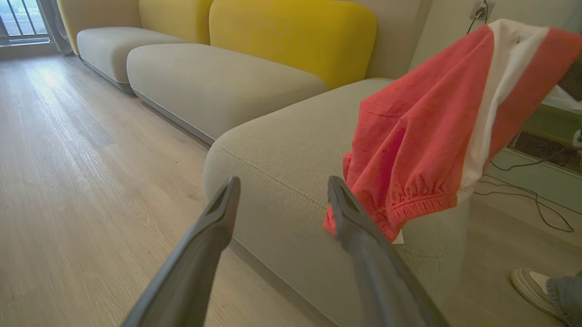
Of the two, the spot at pixel (x=388, y=33) and the spot at pixel (x=348, y=111), which is closest to the camera? Answer in JSON.

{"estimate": "spot at pixel (x=348, y=111)"}

Given the spot at pixel (x=182, y=105) and the spot at pixel (x=128, y=45), return the one farther from the camera. Answer in JSON.

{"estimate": "spot at pixel (x=128, y=45)"}

Give me the depth of the spot at pixel (x=235, y=314). Answer in centimeters. Answer in JSON.

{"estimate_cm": 52.2}

